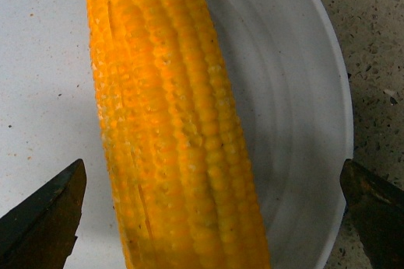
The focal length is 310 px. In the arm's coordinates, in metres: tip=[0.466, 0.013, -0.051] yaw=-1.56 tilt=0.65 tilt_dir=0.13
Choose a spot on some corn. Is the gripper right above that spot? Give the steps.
Corn: at (173, 109)
Spot straight below the gripper: (205, 167)
Gap right in the image ≈ -0.009 m
Gap up in the image ≈ 0.017 m
Image right, in the arm's axes = (cos(yaw), sin(yaw)) = (cos(-1.56), sin(-1.56)) = (0.011, -1.000)
Image up, in the arm's axes = (-sin(yaw), cos(yaw)) = (1.000, 0.011)
Move = gap right · image right + gap up · image up = -0.009 · (0.011, -1.000) + 0.017 · (1.000, 0.011) = (0.017, 0.009) m
New position = tip + move = (0.466, 0.013) + (0.017, 0.009) = (0.483, 0.022) m
Distance to move = √(0.017² + 0.009²) = 0.019 m
Lined up (within 0.02 m)? 0.019 < 0.02, so yes
